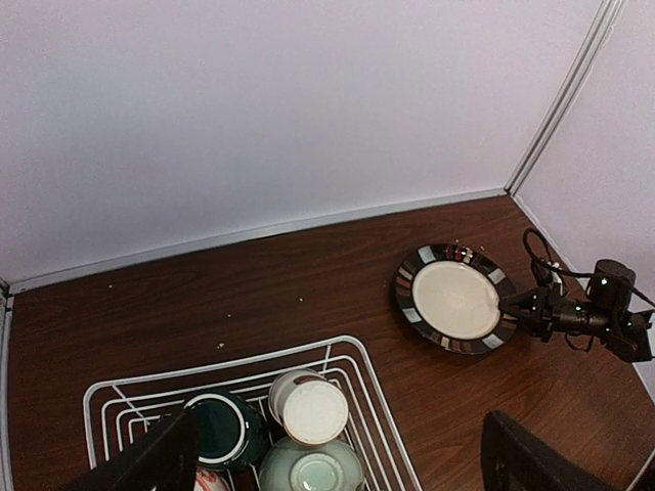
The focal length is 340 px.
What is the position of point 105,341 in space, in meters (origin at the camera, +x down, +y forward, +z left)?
(0.124, 0.414, 0.334)

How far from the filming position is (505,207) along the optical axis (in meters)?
0.77

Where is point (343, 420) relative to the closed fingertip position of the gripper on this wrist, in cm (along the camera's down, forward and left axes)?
(10.9, 21.7, -0.6)

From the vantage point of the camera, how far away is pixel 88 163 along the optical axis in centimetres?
37.2

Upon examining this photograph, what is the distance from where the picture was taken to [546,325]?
0.47 m

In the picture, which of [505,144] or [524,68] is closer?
[524,68]

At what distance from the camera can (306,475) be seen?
0.951 ft

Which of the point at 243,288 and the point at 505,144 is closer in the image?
the point at 243,288

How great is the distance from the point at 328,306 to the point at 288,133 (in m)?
0.27

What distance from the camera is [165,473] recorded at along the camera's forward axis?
7.2 cm

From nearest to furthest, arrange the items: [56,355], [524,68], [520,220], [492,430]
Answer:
1. [492,430]
2. [56,355]
3. [524,68]
4. [520,220]

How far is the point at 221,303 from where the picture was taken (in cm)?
49.1

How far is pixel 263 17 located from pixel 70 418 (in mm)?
569

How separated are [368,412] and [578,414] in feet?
1.26

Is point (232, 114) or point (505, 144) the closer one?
point (232, 114)

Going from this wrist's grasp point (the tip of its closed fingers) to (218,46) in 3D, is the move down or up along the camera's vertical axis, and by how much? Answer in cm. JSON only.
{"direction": "up", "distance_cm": 30.0}

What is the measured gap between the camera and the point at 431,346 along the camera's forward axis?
50.3 cm

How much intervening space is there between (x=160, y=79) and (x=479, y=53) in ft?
1.62

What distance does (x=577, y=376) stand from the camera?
50.1 cm

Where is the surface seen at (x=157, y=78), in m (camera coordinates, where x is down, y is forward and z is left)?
(-0.212, 0.337, 0.214)

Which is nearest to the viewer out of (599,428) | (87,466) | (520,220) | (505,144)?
(87,466)

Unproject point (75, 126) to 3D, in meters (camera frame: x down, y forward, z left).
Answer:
(-0.162, 0.326, 0.328)

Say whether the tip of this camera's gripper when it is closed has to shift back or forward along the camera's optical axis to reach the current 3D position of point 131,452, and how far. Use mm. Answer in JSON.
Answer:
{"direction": "back", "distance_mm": 30}

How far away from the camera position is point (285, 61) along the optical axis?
1.287 feet

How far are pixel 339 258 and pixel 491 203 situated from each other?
434 mm

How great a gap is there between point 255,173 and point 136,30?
0.28 metres

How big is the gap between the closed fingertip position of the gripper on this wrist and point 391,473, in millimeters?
367
